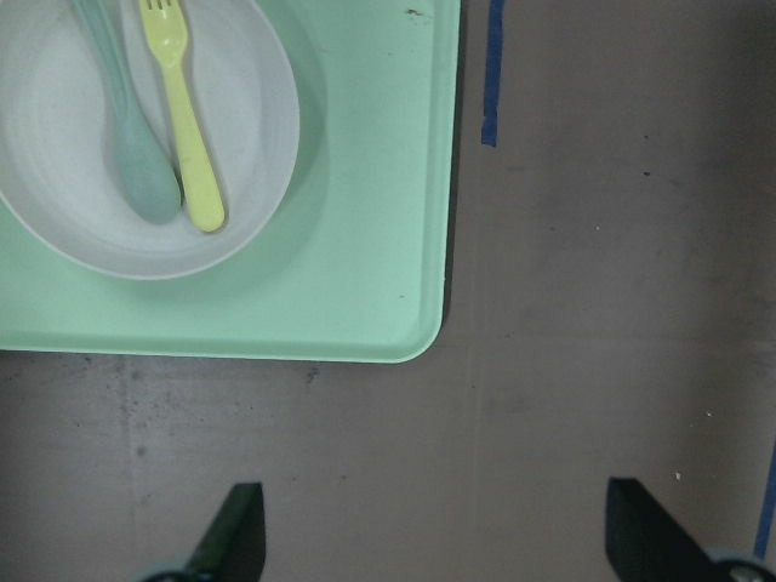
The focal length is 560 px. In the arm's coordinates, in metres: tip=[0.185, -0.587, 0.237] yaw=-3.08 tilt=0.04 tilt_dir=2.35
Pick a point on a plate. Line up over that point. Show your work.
Plate: at (57, 172)
Where the gripper would land: (400, 329)
Gap right in the image ≈ -0.220 m
Gap up in the image ≈ 0.112 m
Image right, in the arm's axes = (cos(yaw), sin(yaw)) = (cos(-3.08), sin(-3.08)) = (-0.998, -0.062)
Image up, in the arm's axes = (-sin(yaw), cos(yaw)) = (0.062, -0.998)
Move = gap right × image right + gap up × image up = -0.220 × (-0.998, -0.062) + 0.112 × (0.062, -0.998) = (0.227, -0.098) m
New position = tip + move = (0.185, -0.587) + (0.227, -0.098) = (0.412, -0.685) m
Distance to move = √(0.227² + (-0.098)²) = 0.247 m
Lined up before the move (within 0.02 m)? 0.247 ≥ 0.02, so no
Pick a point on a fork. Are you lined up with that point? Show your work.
Fork: at (165, 27)
Where the gripper would land: (400, 329)
Gap right in the image ≈ -0.140 m
Gap up in the image ≈ 0.196 m
Image right, in the arm's axes = (cos(yaw), sin(yaw)) = (cos(-3.08), sin(-3.08)) = (-0.998, -0.062)
Image up, in the arm's axes = (-sin(yaw), cos(yaw)) = (0.062, -0.998)
Move = gap right × image right + gap up × image up = -0.140 × (-0.998, -0.062) + 0.196 × (0.062, -0.998) = (0.152, -0.187) m
New position = tip + move = (0.185, -0.587) + (0.152, -0.187) = (0.337, -0.774) m
Distance to move = √(0.152² + (-0.187)²) = 0.241 m
Lined up (within 0.02 m)? 0.241 ≥ 0.02, so no
